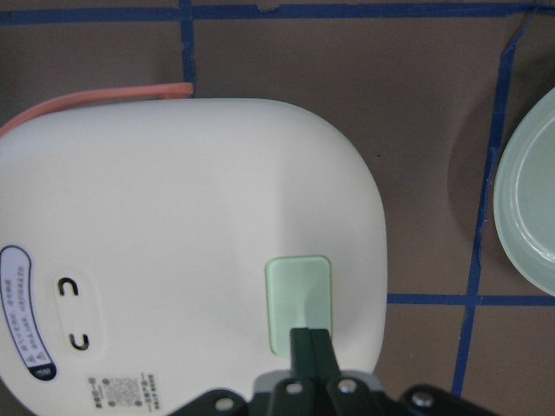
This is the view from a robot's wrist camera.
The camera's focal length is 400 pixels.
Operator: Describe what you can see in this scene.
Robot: A white appliance with a pale green button sits on a brown surface marked with a grid of blue tape. Part of a pale green round dish shows at the right edge, and a reddish cord-like strip runs behind the appliance. The tip of a black gripper is visible at the bottom.
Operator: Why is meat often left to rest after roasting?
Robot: Resting helps the meat hold on to its juices when it is cut.
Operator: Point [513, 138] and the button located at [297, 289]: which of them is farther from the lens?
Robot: point [513, 138]
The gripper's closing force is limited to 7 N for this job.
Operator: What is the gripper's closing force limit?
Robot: The closing force limit is 7 N.
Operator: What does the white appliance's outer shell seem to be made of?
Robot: It seems to be made of smooth plastic.
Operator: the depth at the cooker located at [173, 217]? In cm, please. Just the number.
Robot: 16.4
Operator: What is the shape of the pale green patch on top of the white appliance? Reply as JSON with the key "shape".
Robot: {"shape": "rounded rectangle"}
